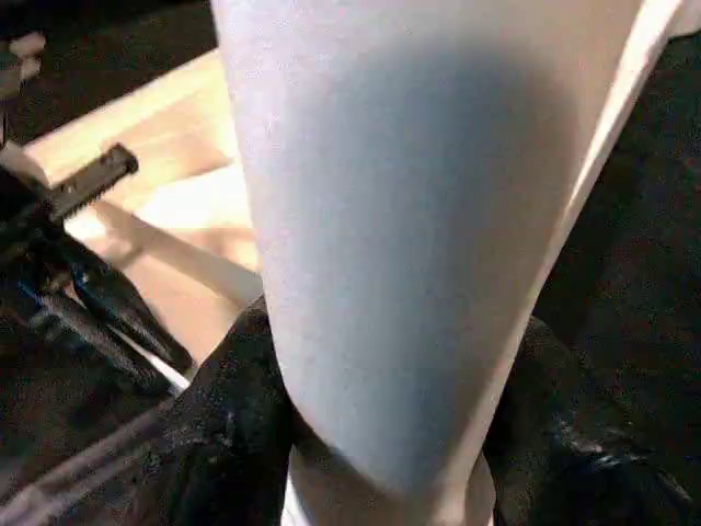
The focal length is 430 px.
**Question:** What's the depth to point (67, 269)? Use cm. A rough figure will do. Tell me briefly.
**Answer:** The camera sees point (67, 269) at a depth of 21 cm.

